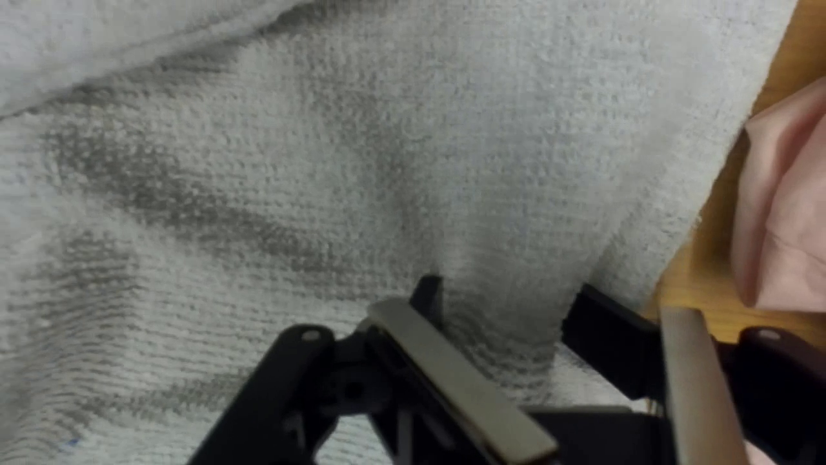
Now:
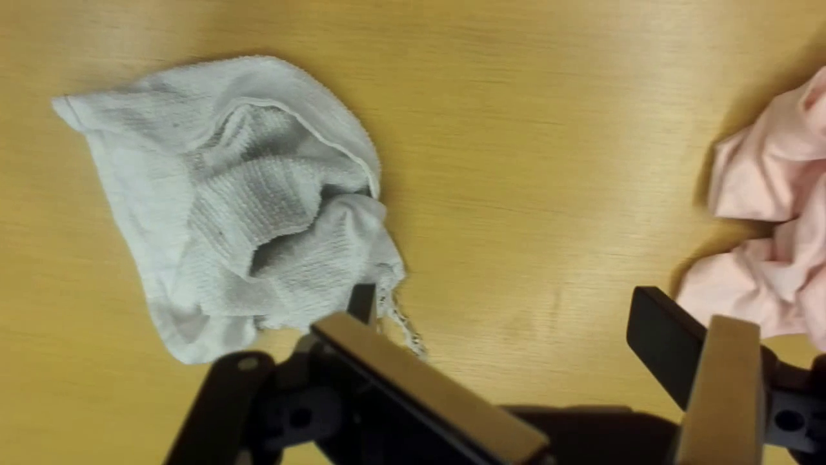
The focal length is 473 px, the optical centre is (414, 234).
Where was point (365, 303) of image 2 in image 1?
on the gripper
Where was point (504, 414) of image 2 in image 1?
on the gripper
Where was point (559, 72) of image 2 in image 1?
out of view
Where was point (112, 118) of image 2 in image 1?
out of view
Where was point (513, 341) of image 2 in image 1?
out of view
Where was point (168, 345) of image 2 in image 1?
out of view
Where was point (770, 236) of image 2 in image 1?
out of view
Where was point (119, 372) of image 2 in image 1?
out of view
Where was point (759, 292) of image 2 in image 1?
out of view
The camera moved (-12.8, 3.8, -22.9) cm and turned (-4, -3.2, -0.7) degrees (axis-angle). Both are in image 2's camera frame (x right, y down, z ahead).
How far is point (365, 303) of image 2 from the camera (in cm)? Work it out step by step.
In image 1: it moves with the camera, so can't triangulate
Depth by eye ≈ 14.9 cm
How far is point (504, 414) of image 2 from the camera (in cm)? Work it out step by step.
In image 1: it moves with the camera, so can't triangulate
Depth by eye ≈ 8.1 cm
